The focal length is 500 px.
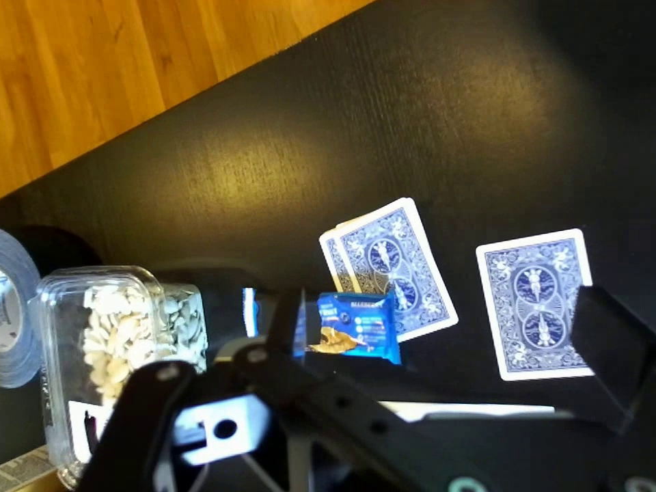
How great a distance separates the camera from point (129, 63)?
153.1 cm

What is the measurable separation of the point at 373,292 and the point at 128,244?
0.835 feet

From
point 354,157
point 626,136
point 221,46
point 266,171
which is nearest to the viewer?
point 626,136

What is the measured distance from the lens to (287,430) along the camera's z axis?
0.314ft

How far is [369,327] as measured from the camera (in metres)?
0.351

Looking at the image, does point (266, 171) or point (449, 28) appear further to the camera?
point (266, 171)

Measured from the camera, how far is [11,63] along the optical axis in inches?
71.36

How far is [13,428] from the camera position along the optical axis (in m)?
0.586

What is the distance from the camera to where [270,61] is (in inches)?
15.47

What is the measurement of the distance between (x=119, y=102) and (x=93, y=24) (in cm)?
27.0

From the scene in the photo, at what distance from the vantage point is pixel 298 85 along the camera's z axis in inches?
15.10

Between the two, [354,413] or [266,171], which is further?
[266,171]

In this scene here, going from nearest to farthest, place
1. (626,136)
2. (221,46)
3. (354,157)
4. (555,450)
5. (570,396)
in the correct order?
(555,450)
(626,136)
(570,396)
(354,157)
(221,46)

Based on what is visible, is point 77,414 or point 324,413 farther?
point 77,414

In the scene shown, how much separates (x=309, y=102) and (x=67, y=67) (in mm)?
1605

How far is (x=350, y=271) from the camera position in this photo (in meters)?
0.369

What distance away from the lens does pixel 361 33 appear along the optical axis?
1.171 ft

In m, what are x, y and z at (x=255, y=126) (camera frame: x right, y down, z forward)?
(-0.058, -0.096, 0.404)

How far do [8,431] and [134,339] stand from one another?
12.83 inches

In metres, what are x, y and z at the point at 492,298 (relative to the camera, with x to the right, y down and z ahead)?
(0.108, 0.035, 0.326)

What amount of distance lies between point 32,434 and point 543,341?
21.71 inches

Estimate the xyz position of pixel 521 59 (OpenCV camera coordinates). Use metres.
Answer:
(0.120, -0.116, 0.307)

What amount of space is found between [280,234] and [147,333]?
12.6cm
